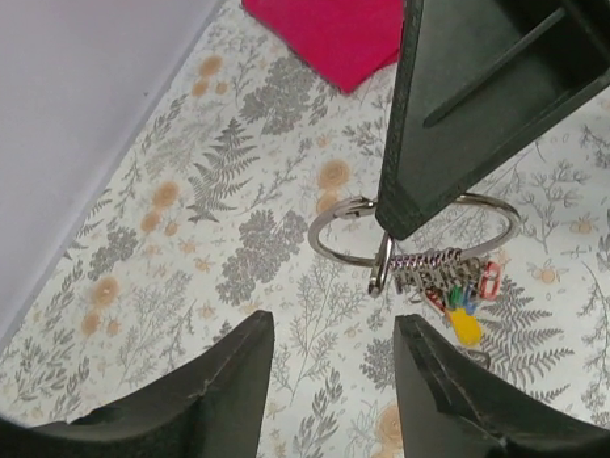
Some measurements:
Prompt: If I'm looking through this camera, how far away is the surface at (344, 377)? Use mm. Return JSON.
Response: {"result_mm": 485}

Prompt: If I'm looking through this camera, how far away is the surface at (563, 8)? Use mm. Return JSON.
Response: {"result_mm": 136}

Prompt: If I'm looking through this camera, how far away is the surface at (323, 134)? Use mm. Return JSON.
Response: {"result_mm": 629}

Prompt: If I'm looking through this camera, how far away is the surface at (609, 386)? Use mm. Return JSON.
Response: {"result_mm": 390}

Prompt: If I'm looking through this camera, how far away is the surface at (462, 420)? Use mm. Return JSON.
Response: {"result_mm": 73}

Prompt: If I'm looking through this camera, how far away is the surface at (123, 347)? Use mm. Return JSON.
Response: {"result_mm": 609}

